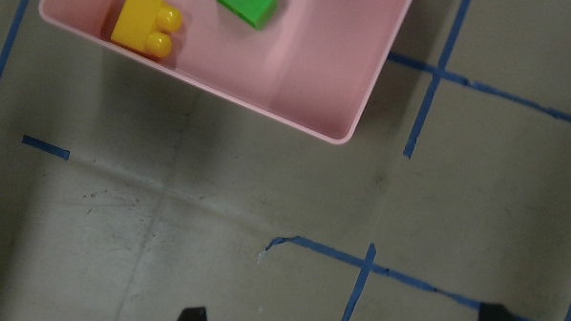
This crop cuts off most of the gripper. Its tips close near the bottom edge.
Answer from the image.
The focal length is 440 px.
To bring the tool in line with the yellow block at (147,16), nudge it left.
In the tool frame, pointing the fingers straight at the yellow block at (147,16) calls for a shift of 18.8 centimetres to the left and 17.2 centimetres up.
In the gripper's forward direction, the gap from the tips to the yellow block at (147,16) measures 34.7 centimetres.
